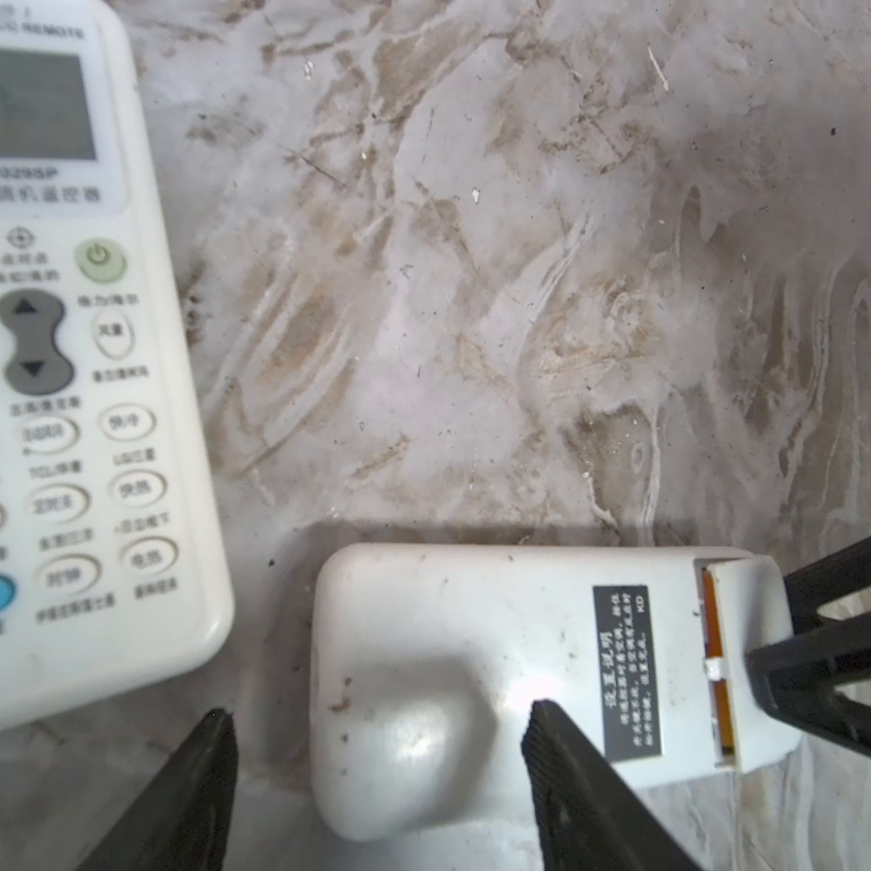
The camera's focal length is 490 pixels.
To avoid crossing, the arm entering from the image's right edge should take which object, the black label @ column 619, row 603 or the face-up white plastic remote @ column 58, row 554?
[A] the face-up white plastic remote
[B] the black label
B
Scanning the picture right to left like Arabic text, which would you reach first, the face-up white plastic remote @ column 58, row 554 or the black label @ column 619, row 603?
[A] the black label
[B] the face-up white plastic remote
A
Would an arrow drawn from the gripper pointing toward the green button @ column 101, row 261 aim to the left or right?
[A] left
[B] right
A
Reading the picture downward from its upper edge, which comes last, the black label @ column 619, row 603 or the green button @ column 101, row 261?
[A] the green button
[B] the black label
B
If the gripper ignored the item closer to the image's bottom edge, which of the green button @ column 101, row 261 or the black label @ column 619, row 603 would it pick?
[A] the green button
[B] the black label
A
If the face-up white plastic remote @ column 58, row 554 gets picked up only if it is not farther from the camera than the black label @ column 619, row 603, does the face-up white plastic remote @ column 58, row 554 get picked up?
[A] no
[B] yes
B
